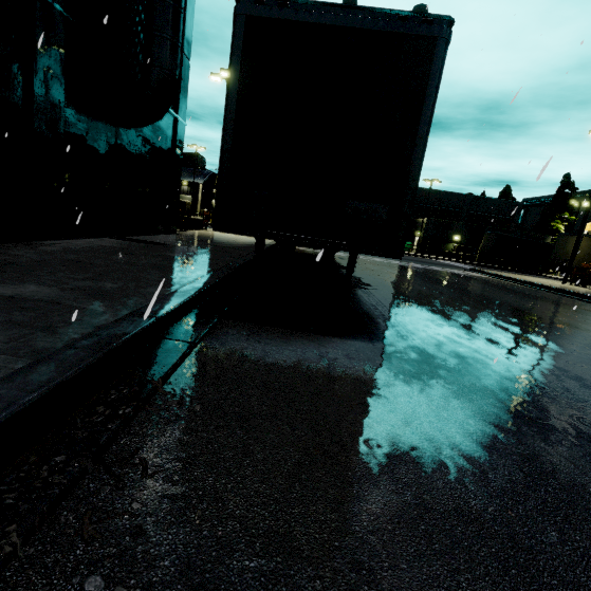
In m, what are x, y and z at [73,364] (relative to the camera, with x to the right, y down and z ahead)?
(-1.51, 0.47, 2.23)

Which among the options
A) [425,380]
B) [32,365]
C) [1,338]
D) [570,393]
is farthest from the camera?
[570,393]

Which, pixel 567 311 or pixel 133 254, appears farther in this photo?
pixel 567 311

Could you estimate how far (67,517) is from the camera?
147cm

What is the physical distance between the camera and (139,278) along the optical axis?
5.24 metres

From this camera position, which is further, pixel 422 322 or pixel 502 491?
pixel 422 322

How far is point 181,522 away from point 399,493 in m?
1.22

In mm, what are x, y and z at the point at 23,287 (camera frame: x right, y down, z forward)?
(-3196, -98, 3848)

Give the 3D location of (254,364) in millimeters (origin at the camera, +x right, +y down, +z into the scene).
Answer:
(-425, 700, 3421)

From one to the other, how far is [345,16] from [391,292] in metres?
6.91

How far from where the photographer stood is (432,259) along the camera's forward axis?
41796 mm

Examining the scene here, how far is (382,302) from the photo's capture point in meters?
7.92

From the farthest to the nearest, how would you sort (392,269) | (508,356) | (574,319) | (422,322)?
(392,269)
(574,319)
(422,322)
(508,356)

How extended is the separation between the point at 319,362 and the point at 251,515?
7.17ft

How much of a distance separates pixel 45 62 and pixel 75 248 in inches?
154

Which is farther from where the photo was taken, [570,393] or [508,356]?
[508,356]

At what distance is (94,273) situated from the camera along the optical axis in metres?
5.12

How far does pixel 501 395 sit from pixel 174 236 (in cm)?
1359

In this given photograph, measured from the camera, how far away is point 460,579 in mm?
1526

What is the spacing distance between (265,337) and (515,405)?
275 centimetres

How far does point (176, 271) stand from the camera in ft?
20.9

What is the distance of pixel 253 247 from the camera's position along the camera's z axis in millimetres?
14627

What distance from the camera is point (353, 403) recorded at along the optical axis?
2.96m
